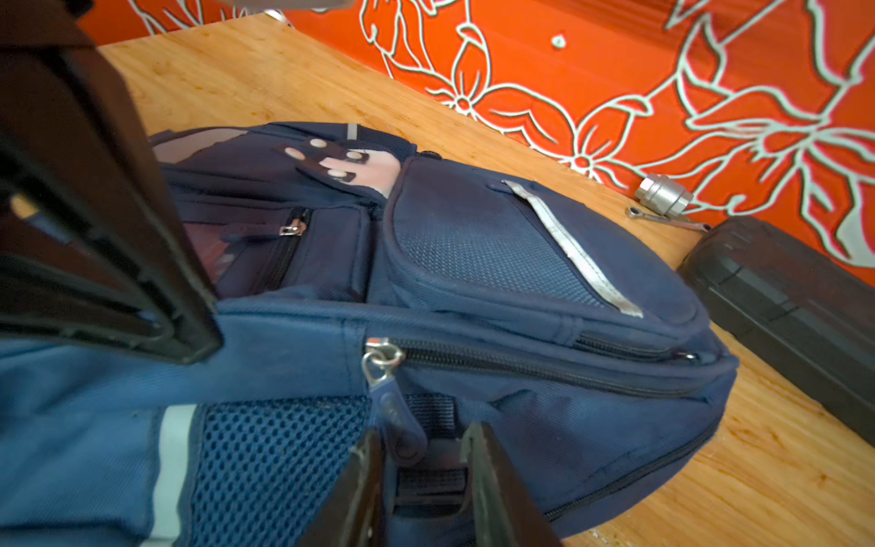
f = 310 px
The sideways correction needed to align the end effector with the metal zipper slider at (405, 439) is 5 mm left.
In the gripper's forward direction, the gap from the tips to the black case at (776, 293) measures 193 mm.
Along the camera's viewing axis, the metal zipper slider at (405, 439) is 89 mm out.
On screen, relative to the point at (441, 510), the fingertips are higher.
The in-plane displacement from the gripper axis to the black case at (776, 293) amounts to 350 mm right and 74 mm down.
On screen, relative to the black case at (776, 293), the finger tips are lower.
